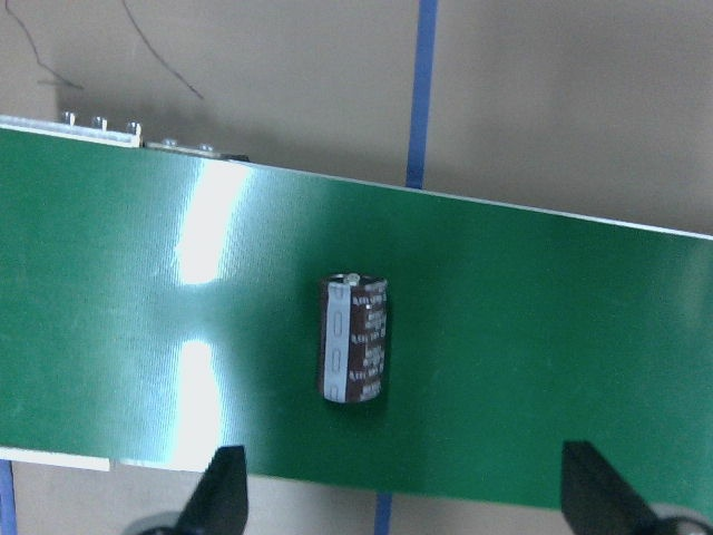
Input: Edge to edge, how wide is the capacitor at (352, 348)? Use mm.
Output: 29 millimeters
